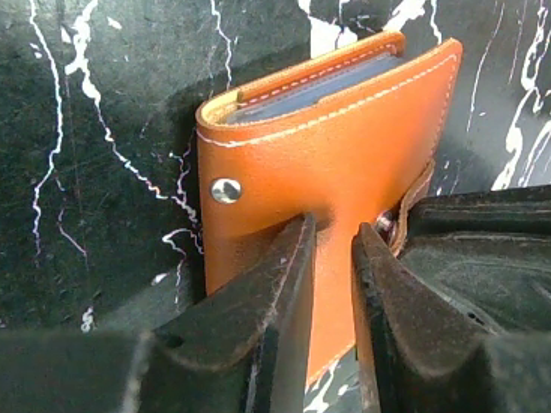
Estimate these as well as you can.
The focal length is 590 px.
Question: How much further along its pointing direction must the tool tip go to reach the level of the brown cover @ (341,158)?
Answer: 0.3 inches

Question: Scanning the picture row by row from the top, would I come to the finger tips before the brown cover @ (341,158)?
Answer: no

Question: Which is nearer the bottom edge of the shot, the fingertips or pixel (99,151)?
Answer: the fingertips

